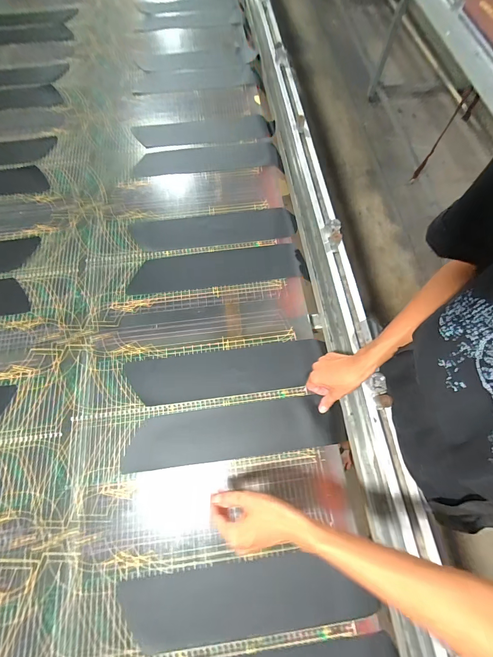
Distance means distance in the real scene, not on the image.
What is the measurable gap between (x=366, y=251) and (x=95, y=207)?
1409 millimetres

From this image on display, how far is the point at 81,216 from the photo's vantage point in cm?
78.3

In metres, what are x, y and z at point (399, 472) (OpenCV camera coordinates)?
(0.297, 0.280, 0.545)

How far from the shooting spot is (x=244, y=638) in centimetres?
46.6

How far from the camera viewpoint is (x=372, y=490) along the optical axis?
54.3 centimetres

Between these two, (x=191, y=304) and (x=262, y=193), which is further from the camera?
(x=262, y=193)

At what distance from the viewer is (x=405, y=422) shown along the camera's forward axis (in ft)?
1.531

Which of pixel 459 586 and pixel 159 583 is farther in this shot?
pixel 159 583

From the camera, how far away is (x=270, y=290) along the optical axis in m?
0.696

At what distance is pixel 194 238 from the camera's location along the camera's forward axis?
742 mm

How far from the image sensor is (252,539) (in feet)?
1.258

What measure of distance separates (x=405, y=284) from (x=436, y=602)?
1.457 metres

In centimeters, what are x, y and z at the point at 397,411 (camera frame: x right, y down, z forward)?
(27.0, 14.9, 50.3)

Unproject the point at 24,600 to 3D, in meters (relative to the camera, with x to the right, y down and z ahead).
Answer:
(-0.386, 0.473, 0.489)

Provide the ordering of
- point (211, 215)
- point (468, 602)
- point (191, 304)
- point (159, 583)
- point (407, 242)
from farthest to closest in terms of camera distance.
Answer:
1. point (407, 242)
2. point (211, 215)
3. point (191, 304)
4. point (159, 583)
5. point (468, 602)

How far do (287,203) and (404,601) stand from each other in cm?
81.6

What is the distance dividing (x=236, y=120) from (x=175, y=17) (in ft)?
2.482

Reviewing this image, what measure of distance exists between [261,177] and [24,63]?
1028 mm

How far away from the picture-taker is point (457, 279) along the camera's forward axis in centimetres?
41.0

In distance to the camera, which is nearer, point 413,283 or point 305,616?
point 305,616

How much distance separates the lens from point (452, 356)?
336 millimetres

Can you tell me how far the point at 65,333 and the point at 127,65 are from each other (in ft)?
3.380

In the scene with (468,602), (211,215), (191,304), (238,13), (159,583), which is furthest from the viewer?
(238,13)
